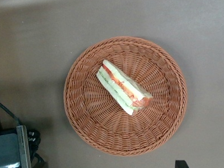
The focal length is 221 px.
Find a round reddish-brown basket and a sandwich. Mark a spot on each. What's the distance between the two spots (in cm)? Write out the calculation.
Round reddish-brown basket: at (130, 133), depth: about 57.8 cm
Sandwich: at (123, 87), depth: about 46.9 cm
Gap across the image: about 12.6 cm
Depth gap = 57.8 - 46.9 = 10.9 cm
Distance = sqrt(gap across the image^2 + depth gap^2) = sqrt(12.6^2 + 10.9^2) = 16.7 cm
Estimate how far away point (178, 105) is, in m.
0.538
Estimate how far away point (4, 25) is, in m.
0.535
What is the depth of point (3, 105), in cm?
56.5
